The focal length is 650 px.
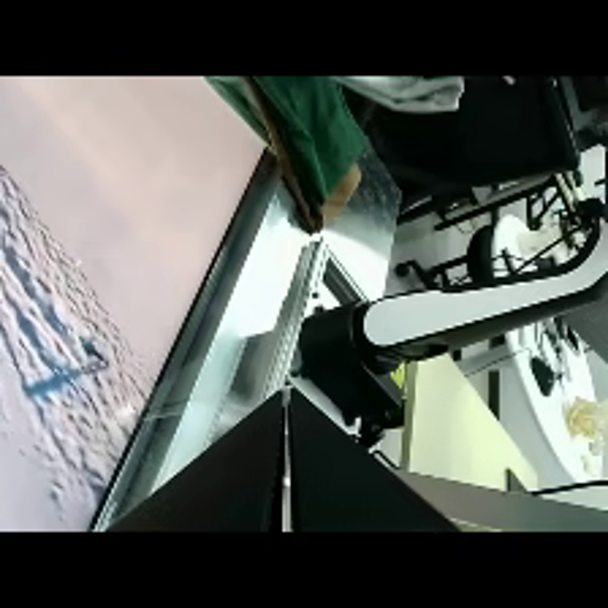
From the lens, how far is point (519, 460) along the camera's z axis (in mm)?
1205

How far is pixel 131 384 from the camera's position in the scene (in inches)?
22.90

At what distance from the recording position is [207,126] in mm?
779

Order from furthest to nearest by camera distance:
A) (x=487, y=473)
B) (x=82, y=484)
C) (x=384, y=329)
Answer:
(x=487, y=473) > (x=384, y=329) > (x=82, y=484)

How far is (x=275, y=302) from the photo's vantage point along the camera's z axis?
0.78 metres

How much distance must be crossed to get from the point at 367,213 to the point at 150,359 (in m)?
0.57

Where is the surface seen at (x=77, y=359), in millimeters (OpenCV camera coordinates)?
(-171, 38, 542)

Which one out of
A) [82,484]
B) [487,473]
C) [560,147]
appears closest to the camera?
[82,484]

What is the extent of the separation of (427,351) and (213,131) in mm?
364

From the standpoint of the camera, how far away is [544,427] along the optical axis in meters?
1.55

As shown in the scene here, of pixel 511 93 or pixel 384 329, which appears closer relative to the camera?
pixel 384 329

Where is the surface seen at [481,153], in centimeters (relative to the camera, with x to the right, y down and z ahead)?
(47.5, -38.7, 156.2)

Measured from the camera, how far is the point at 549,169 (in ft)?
4.93

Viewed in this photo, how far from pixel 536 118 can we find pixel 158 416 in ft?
4.05

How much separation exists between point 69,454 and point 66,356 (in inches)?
3.12

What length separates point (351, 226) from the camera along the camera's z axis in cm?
100.6

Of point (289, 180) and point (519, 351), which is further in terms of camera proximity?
point (519, 351)

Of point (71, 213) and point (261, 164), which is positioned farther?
point (261, 164)

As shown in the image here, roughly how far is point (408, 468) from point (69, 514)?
1.600 ft

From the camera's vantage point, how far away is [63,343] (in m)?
0.54

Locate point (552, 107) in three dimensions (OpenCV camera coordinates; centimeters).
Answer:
(59.5, -46.0, 144.3)

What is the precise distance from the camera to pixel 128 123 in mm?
669

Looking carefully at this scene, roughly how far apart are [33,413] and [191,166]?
13.76 inches
